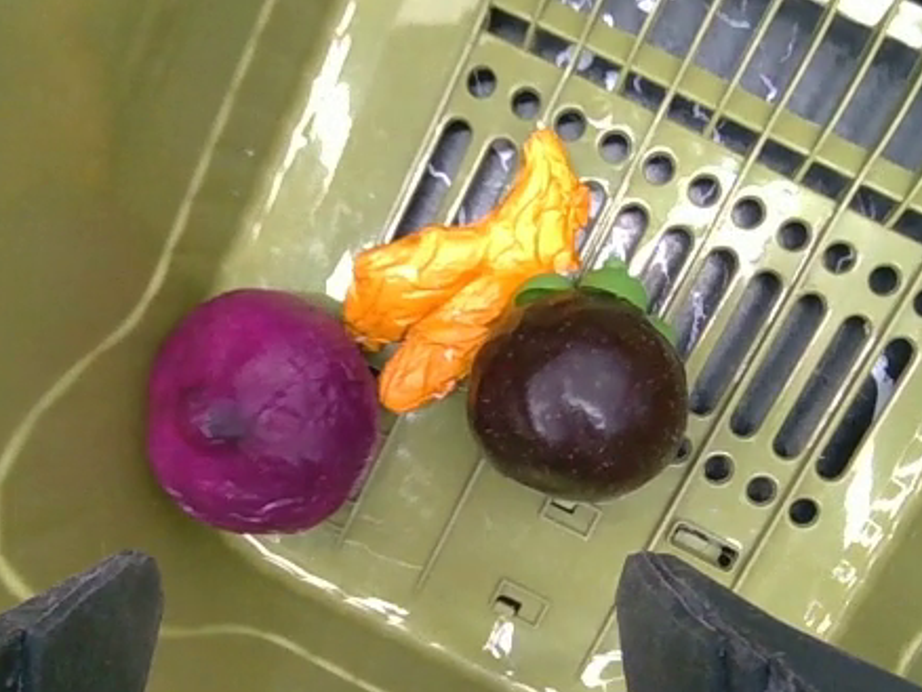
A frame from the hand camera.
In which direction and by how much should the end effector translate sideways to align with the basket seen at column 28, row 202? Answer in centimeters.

It's 8 cm left.

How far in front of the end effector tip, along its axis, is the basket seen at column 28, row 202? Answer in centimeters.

About 10 cm.

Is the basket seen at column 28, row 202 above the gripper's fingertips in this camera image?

Yes.

